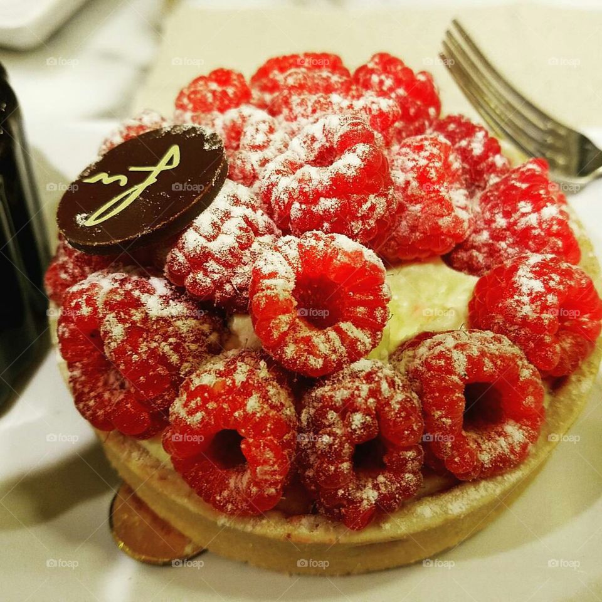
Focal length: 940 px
For pixel 323,211 versus the fork tine at 491,111, closer to the camera is pixel 323,211.
Along the camera's viewing axis, the raspberry at 361,442 is 120 mm out.
The camera is separated from pixel 258,310 by 121 mm.
The straight-line distance between the fork tine at 491,111 and the chocolate disc at 143,189 is 87 mm.
The depth of the chocolate disc at 143,189 is 140 mm.
Between pixel 101,322 and pixel 104,19, the more distant from the lens is pixel 104,19.
The vector from pixel 323,211 to pixel 258,310 has a length of 19 mm.
